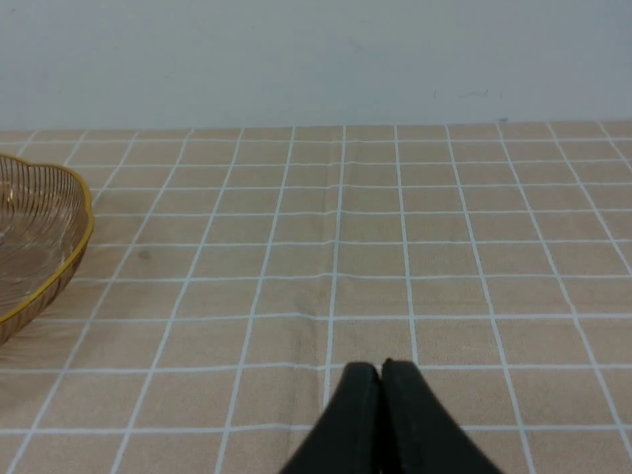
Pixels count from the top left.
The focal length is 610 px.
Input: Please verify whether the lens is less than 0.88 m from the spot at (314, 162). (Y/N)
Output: Y
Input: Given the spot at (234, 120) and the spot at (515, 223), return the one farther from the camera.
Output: the spot at (234, 120)
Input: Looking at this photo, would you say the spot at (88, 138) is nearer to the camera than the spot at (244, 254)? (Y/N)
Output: N
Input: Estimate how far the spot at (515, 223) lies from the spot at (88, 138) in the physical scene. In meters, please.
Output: ~0.363 m
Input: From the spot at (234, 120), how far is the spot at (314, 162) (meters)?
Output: ~0.099 m
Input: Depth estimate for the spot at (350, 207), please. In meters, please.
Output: ~0.426 m
